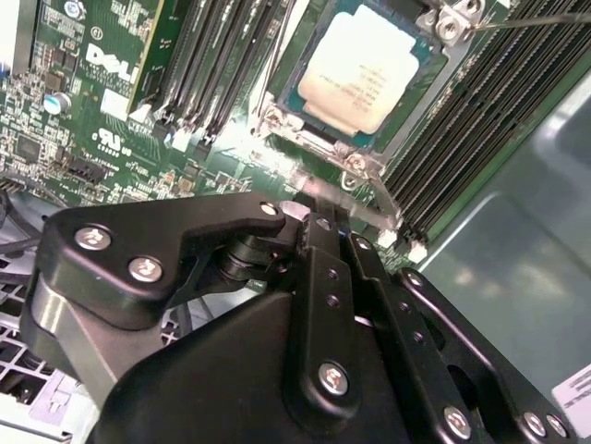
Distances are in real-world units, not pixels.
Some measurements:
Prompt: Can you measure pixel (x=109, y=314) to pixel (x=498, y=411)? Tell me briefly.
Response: Best guess: 3.4 inches.

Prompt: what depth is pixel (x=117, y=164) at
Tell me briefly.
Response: Roughly 7.8 inches from the viewpoint.

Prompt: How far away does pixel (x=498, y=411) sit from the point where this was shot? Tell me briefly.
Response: Estimated at 3.3 inches.

